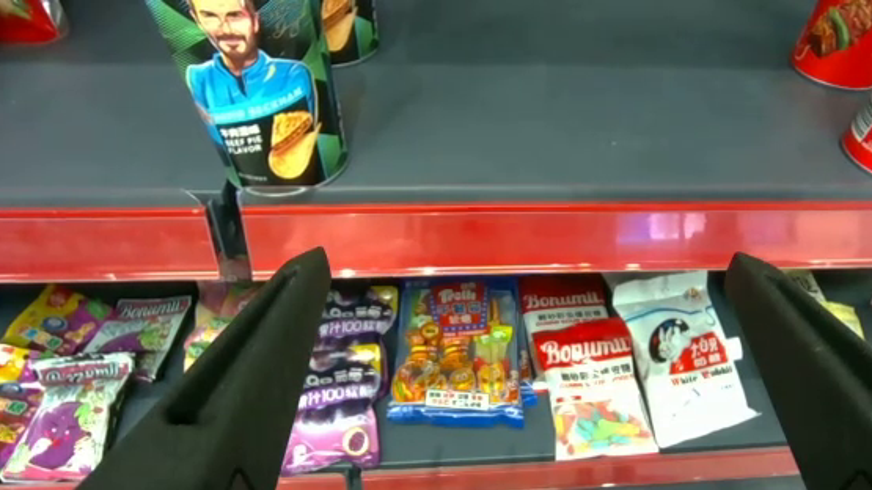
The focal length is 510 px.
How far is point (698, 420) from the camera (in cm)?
63.1
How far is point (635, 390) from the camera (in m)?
0.63
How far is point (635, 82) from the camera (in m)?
0.36
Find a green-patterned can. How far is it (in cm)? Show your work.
Position in the image: (250, 57)
Opposite edges: (195, 101), (331, 75)
Size in pixels = sqrt((331 - 195)**2 + (101 - 75)**2) = 138 px
Actual size ~ 6.2 cm
Depth = focal length * actual size / size in pixels = 510 * 6.2 / 138 = 22.9 cm
